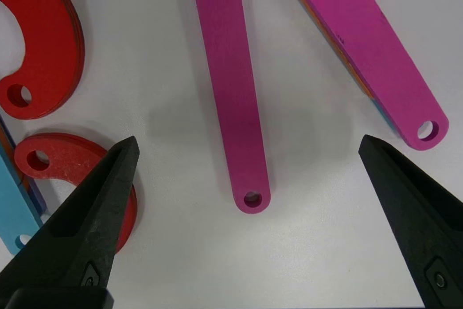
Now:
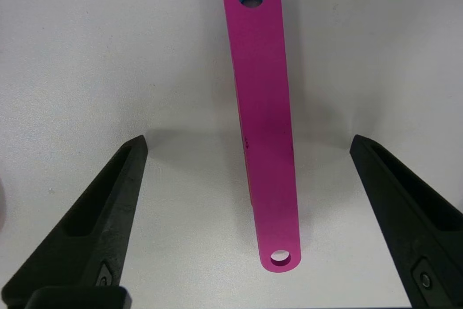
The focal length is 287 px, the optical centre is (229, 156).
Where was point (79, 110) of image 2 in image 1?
[186, 61]
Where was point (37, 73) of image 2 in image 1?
[140, 38]
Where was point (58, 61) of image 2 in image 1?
[156, 18]
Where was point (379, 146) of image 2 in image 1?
on the gripper
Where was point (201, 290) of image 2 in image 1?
[344, 208]
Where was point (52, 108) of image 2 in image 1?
[162, 68]
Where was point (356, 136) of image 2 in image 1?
on the gripper
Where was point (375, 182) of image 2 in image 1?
on the gripper
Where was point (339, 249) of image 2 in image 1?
out of view
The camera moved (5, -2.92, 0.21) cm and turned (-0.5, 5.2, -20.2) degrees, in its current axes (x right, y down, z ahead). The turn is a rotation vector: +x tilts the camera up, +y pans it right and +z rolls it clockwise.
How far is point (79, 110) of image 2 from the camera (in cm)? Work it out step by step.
Same point in image 1: (186, 61)
Lens distortion: small
Without the rotation = (186, 61) rotated by (0.5, -5.2, 20.2) degrees = (196, 43)
Disparity in x = 196 - 79 = 117 px
Pixels from centre = 196 - 229 = -33 px
Depth = (focal length * move right - pixels from centre * move ahead) / disparity = (287 * 5 - (-33) * 0.21) / 117 = (1435 - (-6.93)) / 117 = 1441.93 / 117 = 12.3 cm
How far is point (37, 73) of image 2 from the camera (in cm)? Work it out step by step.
Same point in image 1: (140, 38)
Lens distortion: small
Without the rotation = (140, 38) rotated by (0.5, -5.2, 20.2) degrees = (160, 3)
Disparity in x = 160 - 37 = 123 px
Pixels from centre = 160 - 229 = -69 px
Depth = (focal length * move right - pixels from centre * move ahead) / disparity = (287 * 5 - (-69) * 0.21) / 123 = (1435 - (-14.49)) / 123 = 1449.49 / 123 = 11.8 cm
